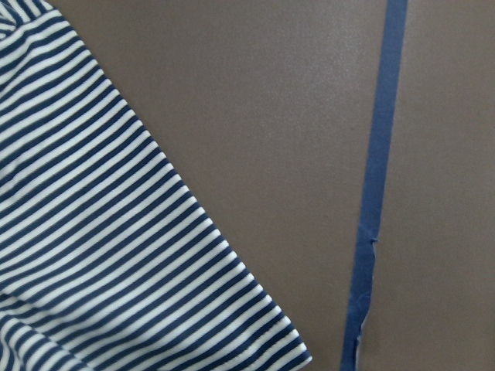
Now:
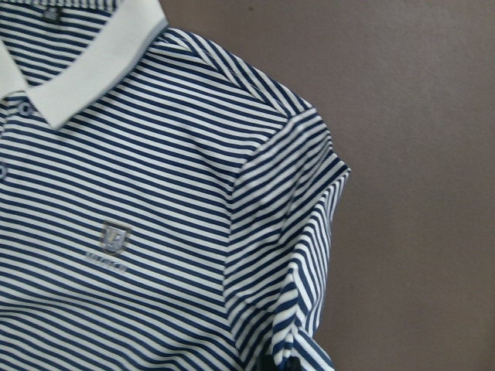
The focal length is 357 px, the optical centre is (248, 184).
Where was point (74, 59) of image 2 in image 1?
out of view
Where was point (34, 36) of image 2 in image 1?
out of view
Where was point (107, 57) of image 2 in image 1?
out of view
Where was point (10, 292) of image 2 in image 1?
out of view
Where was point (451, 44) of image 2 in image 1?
out of view
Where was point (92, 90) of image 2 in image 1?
out of view
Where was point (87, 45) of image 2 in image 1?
out of view
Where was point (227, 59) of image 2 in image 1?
out of view
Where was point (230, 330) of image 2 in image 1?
out of view
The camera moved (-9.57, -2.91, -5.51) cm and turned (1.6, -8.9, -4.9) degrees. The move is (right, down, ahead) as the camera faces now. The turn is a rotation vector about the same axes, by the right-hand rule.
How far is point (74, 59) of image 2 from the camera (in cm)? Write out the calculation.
Match in image 1: out of view, so can't triangulate
Depth by eye ≈ 27.0 cm
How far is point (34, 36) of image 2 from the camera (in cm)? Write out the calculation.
Match in image 1: out of view, so can't triangulate
Depth by eye ≈ 27.8 cm
